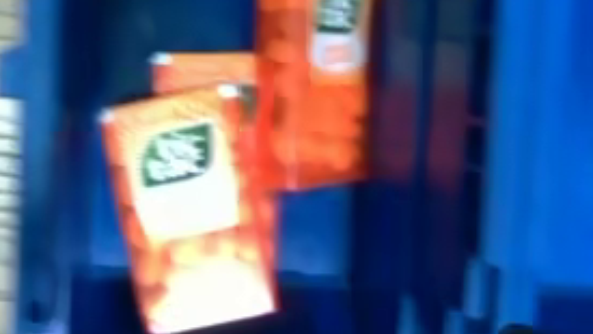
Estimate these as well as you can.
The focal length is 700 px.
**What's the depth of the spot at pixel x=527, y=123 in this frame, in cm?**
Close to 14.3 centimeters.

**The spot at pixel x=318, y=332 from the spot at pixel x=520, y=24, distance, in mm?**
~108 millimeters

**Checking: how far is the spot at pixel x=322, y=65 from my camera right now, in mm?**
The spot at pixel x=322, y=65 sits about 188 millimeters away.

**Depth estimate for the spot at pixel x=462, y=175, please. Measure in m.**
Close to 0.153 meters.

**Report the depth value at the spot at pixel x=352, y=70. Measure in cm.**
That's 19.3 centimeters.

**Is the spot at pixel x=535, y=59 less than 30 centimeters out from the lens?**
yes

